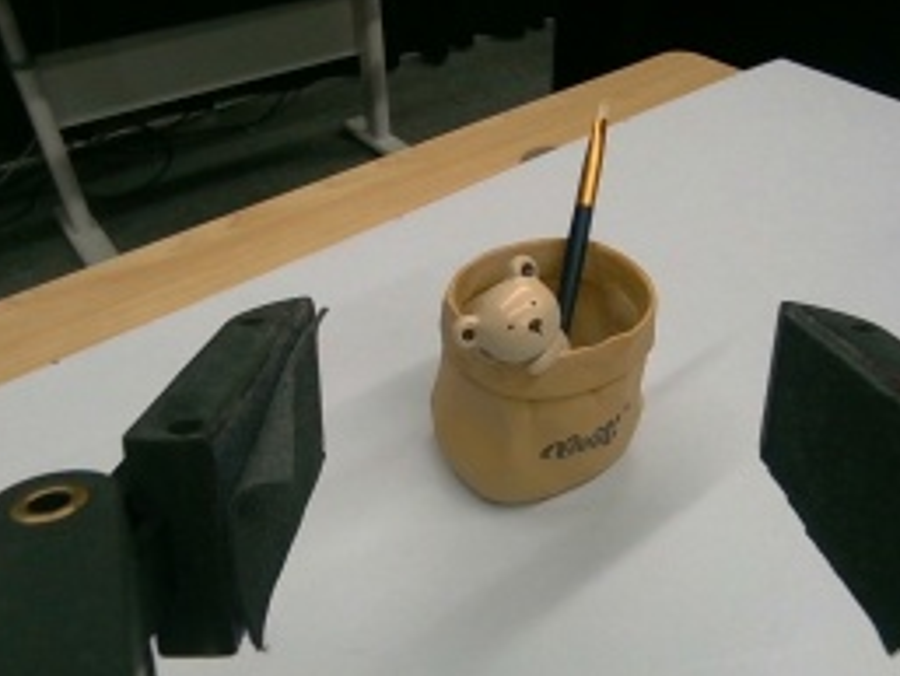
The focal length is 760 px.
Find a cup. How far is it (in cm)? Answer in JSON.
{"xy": [534, 415], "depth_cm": 26.6}
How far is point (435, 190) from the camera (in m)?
0.519
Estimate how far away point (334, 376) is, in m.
0.356
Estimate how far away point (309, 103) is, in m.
2.165
